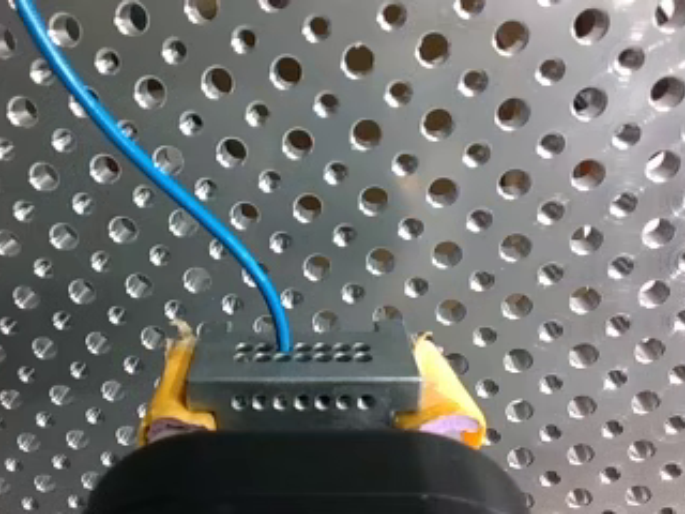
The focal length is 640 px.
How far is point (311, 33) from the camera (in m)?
0.176
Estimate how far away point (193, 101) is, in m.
0.187
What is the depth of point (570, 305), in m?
0.203
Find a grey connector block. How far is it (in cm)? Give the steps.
Position in the image: (335, 386)
Edge pixels: (188, 380), (417, 374)
Span in pixels = √((417 − 188)² + (380 − 374)²) = 229 px
Actual span ≈ 4.0 cm
Depth = focal length × actual span / span in pixels = 640 × 4.0 / 229 = 11.2 cm
